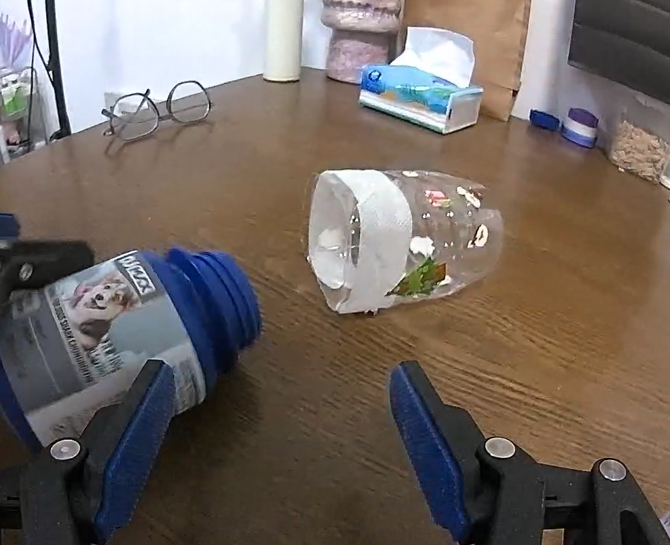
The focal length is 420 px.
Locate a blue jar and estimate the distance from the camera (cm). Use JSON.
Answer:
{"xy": [127, 332], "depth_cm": 11.4}

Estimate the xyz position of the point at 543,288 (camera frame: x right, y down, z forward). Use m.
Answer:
(0.140, 0.012, 0.254)

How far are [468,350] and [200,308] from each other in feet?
0.45

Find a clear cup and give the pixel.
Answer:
[398,237]

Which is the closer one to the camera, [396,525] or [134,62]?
[396,525]

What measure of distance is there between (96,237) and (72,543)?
9.61 inches

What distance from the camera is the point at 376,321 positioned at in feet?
0.70

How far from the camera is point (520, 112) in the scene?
63.9 cm

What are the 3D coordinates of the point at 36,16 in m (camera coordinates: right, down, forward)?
(-1.156, -1.023, 1.103)

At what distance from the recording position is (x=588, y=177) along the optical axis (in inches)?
17.63

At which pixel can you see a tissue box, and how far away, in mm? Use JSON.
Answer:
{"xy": [419, 94], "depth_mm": 469}

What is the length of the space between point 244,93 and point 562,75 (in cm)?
52.5

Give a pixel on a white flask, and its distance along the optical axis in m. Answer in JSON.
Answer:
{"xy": [284, 13], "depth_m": 0.559}

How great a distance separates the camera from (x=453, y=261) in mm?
203

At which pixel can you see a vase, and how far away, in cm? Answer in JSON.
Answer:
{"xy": [361, 6], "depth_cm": 56.4}

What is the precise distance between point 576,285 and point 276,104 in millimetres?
420

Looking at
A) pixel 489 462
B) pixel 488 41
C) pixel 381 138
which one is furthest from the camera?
pixel 488 41

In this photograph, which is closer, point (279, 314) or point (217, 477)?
point (217, 477)

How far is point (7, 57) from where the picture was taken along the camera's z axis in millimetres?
1334

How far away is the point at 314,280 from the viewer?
0.772 feet

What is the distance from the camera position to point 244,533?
0.401 ft

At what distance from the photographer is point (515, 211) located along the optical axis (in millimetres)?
339
